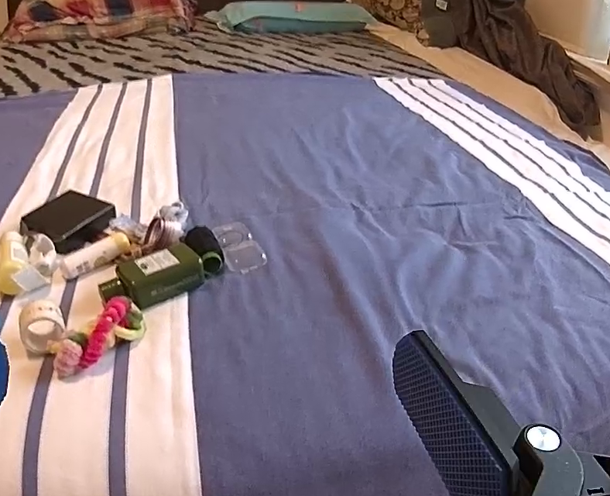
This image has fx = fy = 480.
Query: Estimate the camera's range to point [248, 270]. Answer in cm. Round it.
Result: Point [248, 270] sits about 40 cm away.
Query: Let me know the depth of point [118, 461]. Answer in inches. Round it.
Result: I'd estimate 10 in.
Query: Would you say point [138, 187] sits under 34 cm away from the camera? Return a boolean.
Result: False
